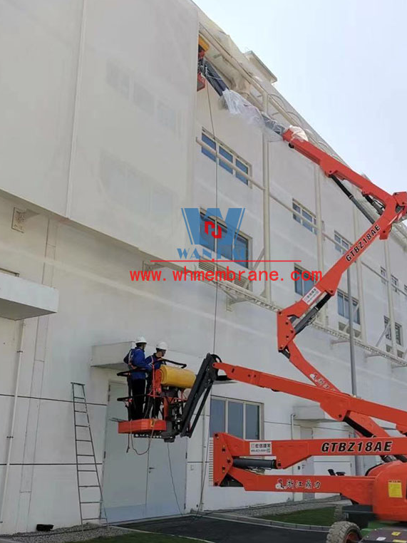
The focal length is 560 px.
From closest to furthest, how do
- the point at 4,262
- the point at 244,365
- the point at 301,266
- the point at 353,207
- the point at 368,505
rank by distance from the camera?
the point at 368,505 → the point at 4,262 → the point at 244,365 → the point at 301,266 → the point at 353,207

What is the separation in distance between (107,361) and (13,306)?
310 cm

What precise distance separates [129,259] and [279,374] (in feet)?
26.8

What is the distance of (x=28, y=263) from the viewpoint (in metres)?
12.9

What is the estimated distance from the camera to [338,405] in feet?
33.6

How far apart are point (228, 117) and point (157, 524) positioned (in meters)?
14.4

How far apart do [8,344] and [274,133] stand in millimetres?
11152

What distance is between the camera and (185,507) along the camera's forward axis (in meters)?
16.0

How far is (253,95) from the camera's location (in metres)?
22.5

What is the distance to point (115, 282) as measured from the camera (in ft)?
49.4

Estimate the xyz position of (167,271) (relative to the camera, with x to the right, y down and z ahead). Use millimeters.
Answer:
(-1050, 13, 16700)

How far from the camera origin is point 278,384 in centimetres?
1053

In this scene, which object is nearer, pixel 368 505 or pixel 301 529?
pixel 368 505

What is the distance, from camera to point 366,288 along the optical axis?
30.2m

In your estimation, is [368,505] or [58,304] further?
[58,304]

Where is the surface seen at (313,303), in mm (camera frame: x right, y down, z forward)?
(2719, 803, 13848)

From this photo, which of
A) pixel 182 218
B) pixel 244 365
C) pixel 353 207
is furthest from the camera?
pixel 353 207

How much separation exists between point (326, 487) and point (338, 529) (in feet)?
4.03

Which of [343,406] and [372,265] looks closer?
[343,406]

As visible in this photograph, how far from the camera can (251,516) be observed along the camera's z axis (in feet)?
52.4

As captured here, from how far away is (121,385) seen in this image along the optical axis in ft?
48.9

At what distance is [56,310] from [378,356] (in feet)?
71.5

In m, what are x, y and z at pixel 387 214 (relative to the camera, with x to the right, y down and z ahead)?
(5.02, -1.54, 15.27)
